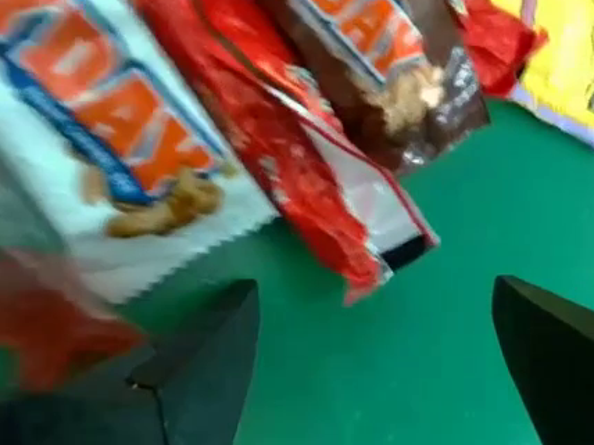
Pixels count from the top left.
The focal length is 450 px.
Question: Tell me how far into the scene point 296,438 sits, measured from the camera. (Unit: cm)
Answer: ~11.5 centimeters

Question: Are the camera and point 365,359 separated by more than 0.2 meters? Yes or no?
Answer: no

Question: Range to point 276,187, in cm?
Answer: ~9.9 centimeters

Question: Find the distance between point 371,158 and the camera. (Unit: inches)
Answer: ~4.3 inches

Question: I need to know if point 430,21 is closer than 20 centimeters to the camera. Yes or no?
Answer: yes

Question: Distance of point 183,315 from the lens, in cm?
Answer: ~10.6 centimeters

